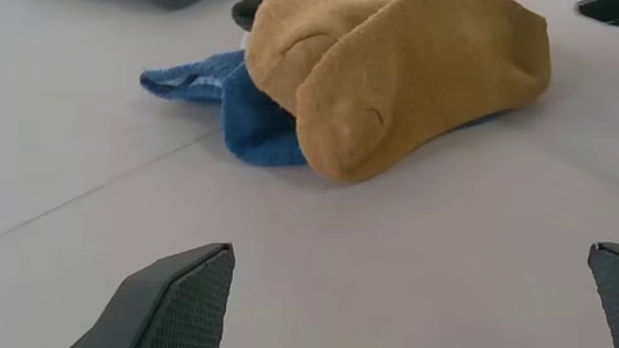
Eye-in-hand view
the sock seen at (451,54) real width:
7 cm
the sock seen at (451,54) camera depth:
28 cm
